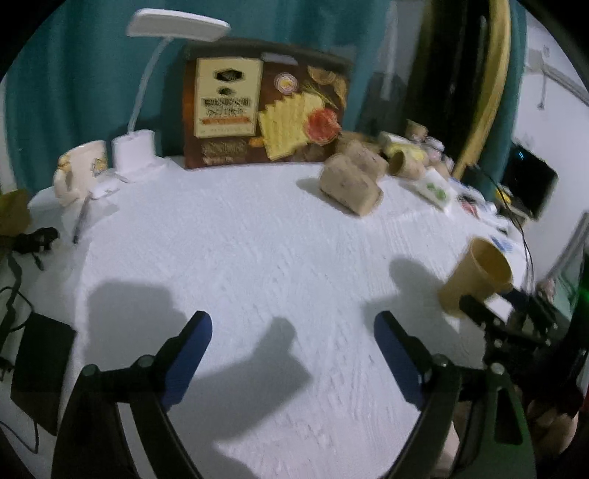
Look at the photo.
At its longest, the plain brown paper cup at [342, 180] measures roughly 10.0 centimeters.
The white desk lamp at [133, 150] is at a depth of 31.9 centimeters.
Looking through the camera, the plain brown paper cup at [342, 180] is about 31.6 centimeters away.
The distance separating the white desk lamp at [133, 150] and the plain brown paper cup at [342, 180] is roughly 38.2 centimeters.
